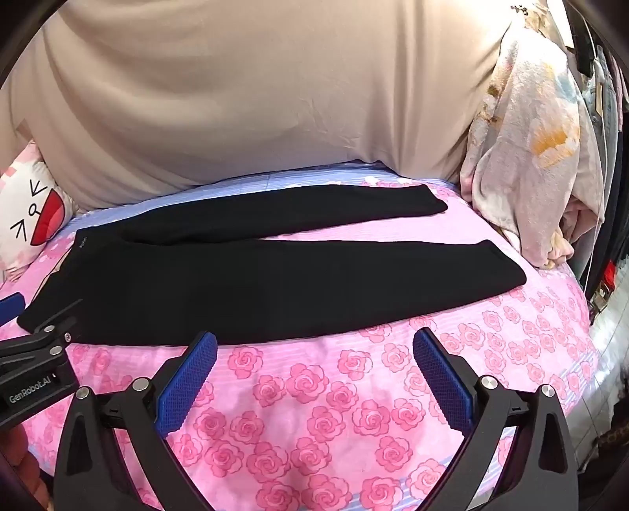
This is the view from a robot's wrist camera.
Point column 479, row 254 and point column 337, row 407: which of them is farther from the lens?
point column 479, row 254
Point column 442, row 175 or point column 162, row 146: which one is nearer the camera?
point column 162, row 146
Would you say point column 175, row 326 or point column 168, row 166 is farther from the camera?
point column 168, row 166
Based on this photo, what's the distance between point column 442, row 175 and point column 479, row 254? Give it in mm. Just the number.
353
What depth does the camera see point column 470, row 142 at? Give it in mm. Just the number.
458
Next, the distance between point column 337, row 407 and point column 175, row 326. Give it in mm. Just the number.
193
